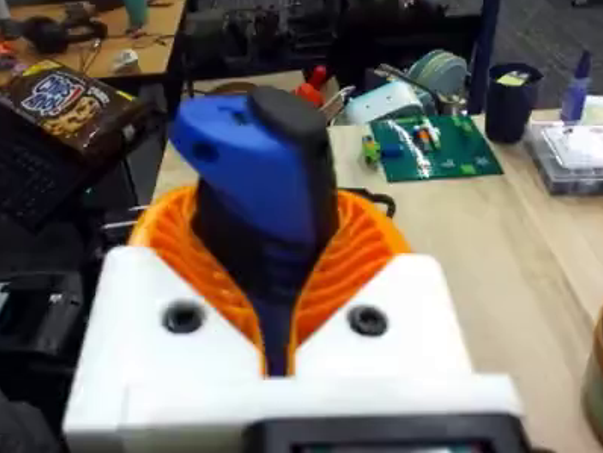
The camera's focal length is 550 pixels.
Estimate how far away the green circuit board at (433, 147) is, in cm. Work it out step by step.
True size ≈ 15.9 cm
Edges: (382, 151), (486, 143)
Size in pixels = √((486 − 382)² + (151 − 143)²) = 104 px
Distance = focal length × true size / size in pixels = 550 × 15.9 / 104 = 84.1 cm
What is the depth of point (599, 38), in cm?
306.0
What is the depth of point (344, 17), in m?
2.25
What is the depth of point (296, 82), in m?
1.29
